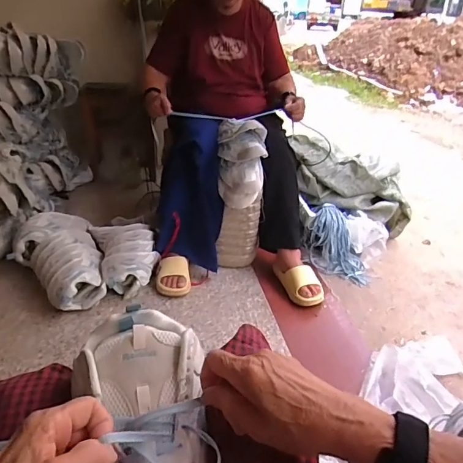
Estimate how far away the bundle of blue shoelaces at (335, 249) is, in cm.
148.8
